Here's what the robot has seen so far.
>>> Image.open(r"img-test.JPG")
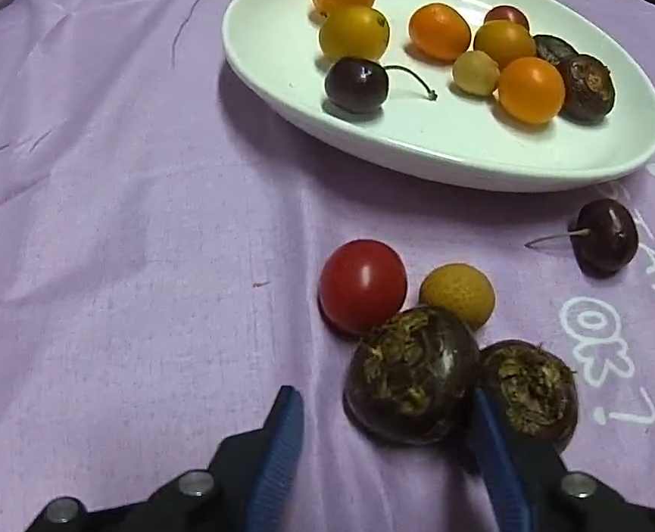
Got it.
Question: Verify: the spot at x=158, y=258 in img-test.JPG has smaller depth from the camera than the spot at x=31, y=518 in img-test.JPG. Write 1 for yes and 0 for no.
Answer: 0

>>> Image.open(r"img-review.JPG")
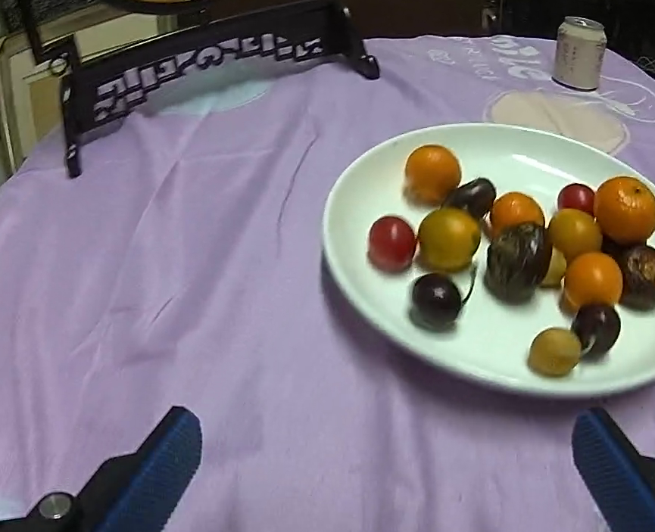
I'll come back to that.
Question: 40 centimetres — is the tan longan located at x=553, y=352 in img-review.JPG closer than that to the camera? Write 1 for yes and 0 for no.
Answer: 1

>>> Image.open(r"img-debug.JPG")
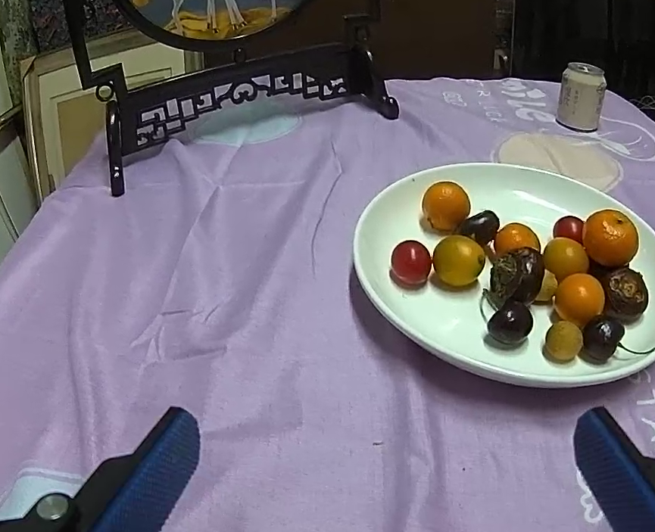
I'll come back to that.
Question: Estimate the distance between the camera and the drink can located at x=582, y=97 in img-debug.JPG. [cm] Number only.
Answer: 53.5

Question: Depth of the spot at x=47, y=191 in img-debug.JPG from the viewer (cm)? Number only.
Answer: 134.8

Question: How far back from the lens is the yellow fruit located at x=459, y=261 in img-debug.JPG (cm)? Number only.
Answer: 31.1

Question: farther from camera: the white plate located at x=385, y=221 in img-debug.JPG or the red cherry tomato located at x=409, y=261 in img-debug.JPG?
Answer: white plate

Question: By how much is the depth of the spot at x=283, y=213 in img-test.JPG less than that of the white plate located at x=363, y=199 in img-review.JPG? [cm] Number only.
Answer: 12.9

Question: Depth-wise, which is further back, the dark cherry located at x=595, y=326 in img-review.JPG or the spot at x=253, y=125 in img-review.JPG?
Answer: spot at x=253, y=125 in img-review.JPG

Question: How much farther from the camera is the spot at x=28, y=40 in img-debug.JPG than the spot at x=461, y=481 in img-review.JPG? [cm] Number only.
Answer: 101.9

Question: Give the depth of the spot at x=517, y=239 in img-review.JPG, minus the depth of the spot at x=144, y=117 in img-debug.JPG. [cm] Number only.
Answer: -30.8

